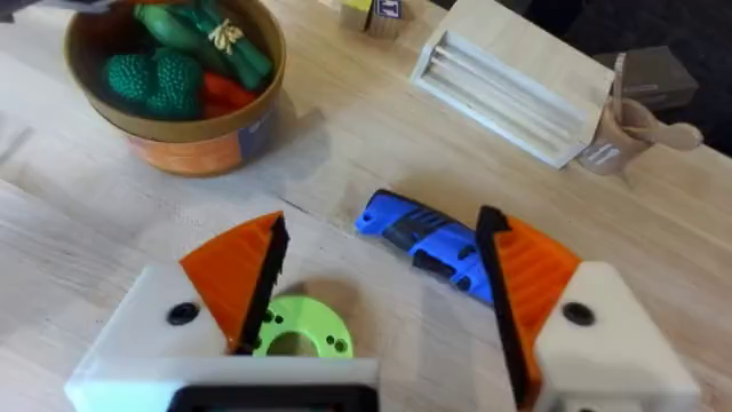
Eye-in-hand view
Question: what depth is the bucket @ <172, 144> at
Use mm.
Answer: approximately 282 millimeters

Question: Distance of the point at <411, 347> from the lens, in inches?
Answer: approximately 13.2 inches

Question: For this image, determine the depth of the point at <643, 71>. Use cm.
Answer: approximately 173.7 centimeters

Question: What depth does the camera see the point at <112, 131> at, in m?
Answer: approximately 0.358 meters

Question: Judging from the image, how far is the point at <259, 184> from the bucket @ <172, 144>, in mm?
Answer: approximately 94 millimeters

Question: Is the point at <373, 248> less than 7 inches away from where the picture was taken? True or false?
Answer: false

